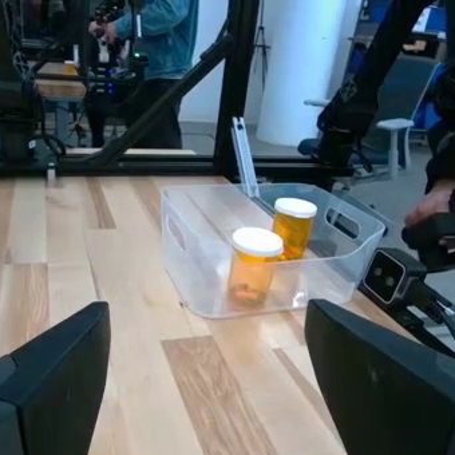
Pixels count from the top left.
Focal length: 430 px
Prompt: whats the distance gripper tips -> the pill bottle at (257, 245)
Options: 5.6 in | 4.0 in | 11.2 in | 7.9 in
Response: 11.2 in

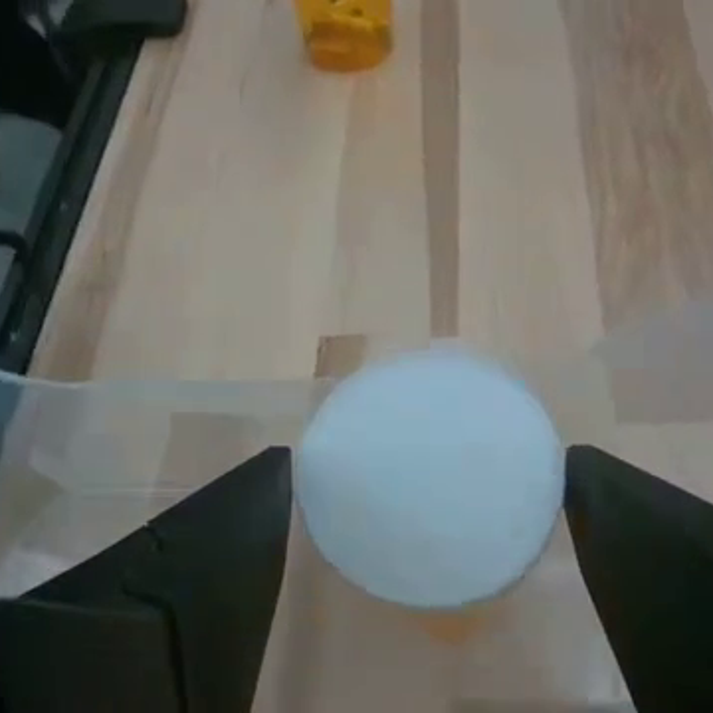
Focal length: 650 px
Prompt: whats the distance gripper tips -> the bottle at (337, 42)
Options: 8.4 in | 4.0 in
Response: 8.4 in

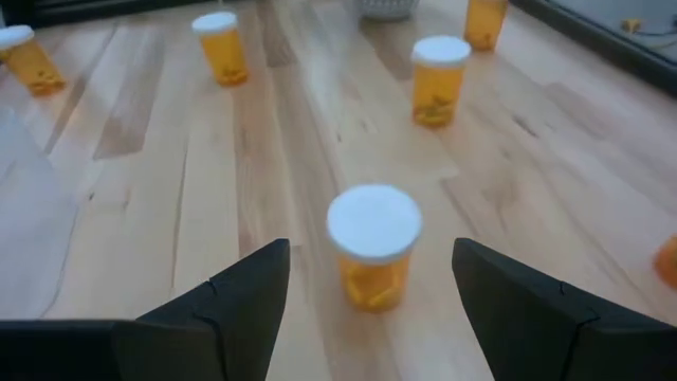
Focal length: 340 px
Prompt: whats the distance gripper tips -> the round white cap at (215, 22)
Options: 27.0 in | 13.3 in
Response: 13.3 in

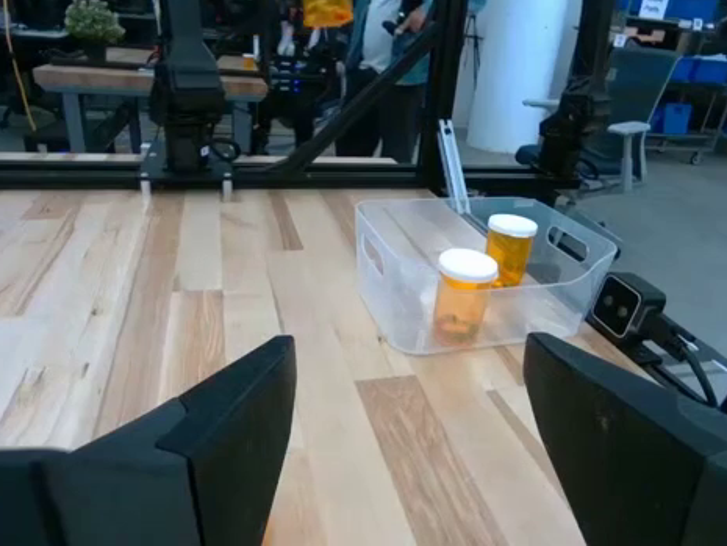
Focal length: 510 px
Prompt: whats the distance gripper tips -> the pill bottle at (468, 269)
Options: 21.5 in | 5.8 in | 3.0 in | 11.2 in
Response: 11.2 in

